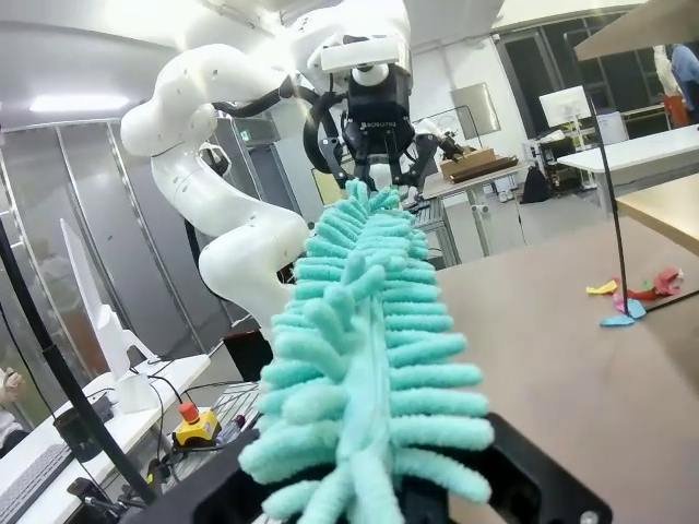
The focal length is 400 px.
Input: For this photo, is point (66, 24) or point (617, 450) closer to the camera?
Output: Comparing point (66, 24) with point (617, 450), the nearer to the camera is point (617, 450).
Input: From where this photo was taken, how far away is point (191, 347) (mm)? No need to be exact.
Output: The range from the camera to point (191, 347) is 3807 millimeters.
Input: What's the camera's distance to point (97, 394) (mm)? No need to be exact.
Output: The distance between the camera and point (97, 394) comes out to 1048 millimeters.
